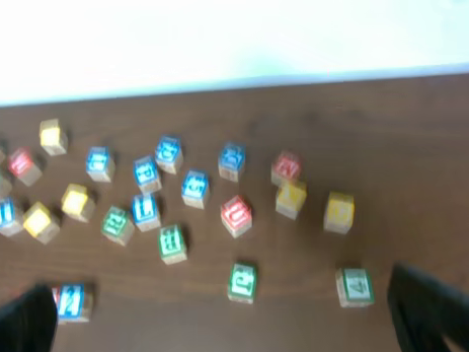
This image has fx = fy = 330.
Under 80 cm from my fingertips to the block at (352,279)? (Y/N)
Y
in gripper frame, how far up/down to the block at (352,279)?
down by 18.6 cm
